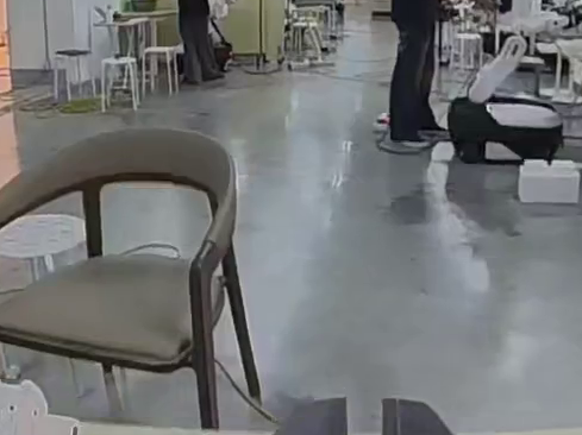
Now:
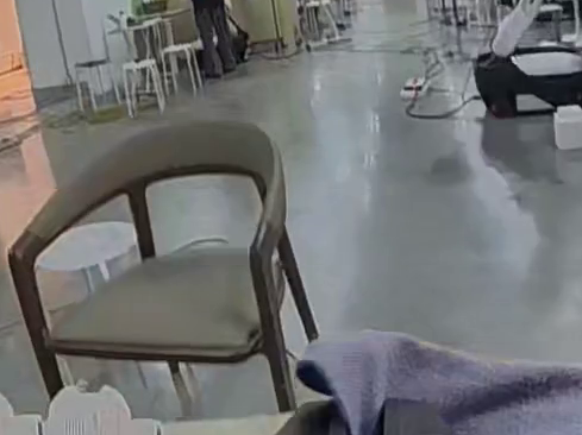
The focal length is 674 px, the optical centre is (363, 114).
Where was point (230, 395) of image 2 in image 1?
[155, 403]
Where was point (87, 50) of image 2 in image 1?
[70, 38]
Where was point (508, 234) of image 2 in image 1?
[459, 280]
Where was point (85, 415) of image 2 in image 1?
[4, 403]
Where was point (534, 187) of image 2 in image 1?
[491, 236]
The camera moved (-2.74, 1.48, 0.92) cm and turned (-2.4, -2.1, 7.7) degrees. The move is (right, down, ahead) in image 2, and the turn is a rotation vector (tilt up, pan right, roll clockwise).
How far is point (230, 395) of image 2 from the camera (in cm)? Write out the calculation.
In image 1: (155, 403)
Lens distortion: too large to triangulate
Depth by eye ≈ 181.3 cm
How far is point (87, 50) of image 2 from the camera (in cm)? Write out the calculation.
In image 1: (70, 38)
Lens distortion: too large to triangulate
Depth by eye ≈ 663.2 cm
